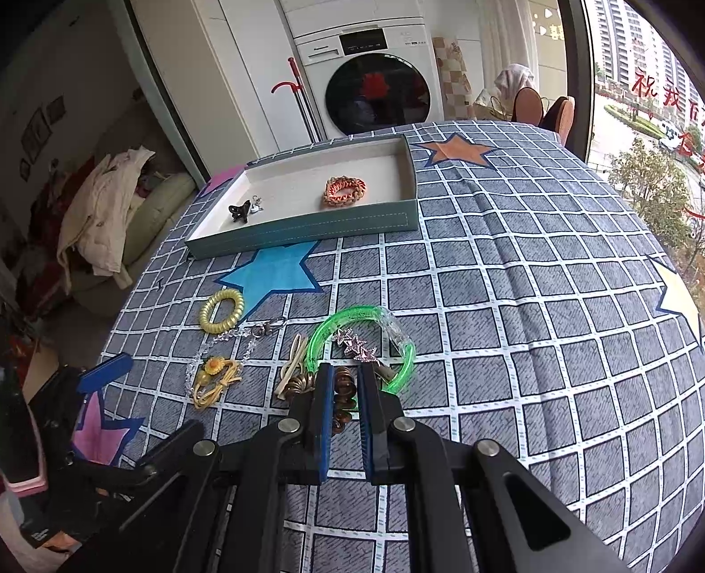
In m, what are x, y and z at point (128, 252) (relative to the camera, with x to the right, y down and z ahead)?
(-0.947, -0.162, 0.881)

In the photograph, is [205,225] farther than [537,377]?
Yes

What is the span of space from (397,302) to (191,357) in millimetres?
198

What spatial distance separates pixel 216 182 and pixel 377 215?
472 mm

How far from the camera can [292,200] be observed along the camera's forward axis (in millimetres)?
366

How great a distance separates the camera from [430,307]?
0.678 feet

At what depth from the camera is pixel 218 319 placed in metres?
0.252

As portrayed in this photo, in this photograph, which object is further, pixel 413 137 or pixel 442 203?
pixel 413 137

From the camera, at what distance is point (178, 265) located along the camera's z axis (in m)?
0.353

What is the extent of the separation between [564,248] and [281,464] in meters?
0.286

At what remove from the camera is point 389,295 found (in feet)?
0.732

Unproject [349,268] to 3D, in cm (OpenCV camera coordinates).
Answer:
(-0.3, -1.7, 25.5)

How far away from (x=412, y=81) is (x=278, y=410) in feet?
4.524

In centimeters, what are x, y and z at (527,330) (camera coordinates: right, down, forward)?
(12.9, 3.1, 17.2)

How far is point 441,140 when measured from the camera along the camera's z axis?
421mm

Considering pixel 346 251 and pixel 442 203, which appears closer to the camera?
pixel 346 251

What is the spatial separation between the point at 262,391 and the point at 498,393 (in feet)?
0.547

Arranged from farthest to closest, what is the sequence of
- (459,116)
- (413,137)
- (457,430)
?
(459,116) → (413,137) → (457,430)

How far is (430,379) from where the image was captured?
0.553 ft

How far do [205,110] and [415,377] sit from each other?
121.8 centimetres

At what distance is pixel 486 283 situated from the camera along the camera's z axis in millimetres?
207

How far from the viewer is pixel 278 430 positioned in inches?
2.88

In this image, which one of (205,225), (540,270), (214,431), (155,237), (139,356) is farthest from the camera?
(155,237)
